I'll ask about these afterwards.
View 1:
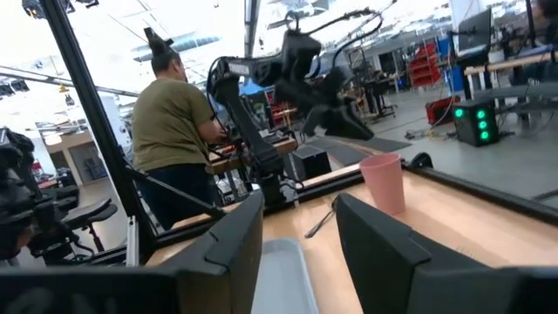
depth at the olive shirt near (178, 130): 1377 millimetres
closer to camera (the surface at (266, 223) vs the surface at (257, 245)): The surface at (257, 245)
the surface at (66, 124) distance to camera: 4474 millimetres
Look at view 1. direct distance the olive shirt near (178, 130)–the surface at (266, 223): 865 millimetres
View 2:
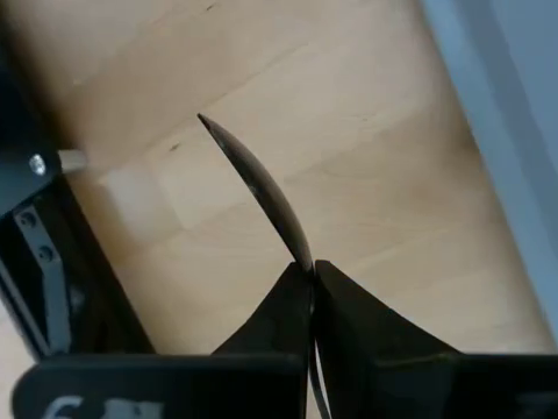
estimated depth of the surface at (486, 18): 138 millimetres
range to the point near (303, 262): 101 millimetres
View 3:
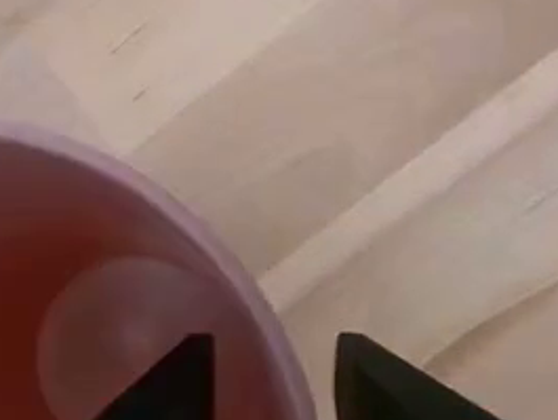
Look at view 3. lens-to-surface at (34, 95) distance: 182 millimetres
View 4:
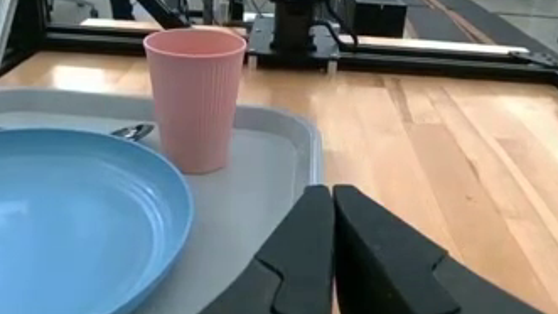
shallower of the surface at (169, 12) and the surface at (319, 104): The surface at (319, 104)
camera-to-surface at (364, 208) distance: 95 millimetres
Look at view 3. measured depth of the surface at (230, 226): 178 millimetres
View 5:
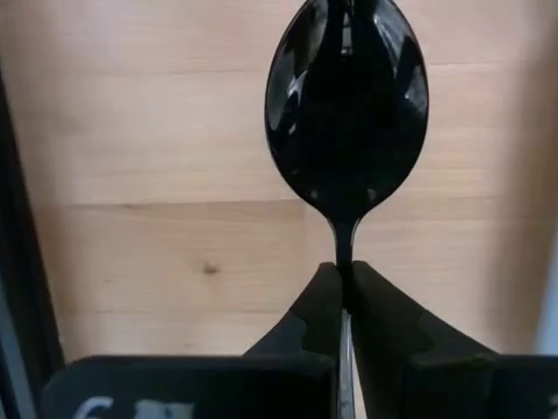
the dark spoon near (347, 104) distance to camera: 87 millimetres
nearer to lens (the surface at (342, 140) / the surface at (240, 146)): The surface at (342, 140)
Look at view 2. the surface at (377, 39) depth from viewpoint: 155 millimetres
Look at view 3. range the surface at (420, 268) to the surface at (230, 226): 49 millimetres
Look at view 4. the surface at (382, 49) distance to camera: 787 millimetres
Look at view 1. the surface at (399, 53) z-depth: 5465 millimetres
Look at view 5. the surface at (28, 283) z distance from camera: 166 millimetres
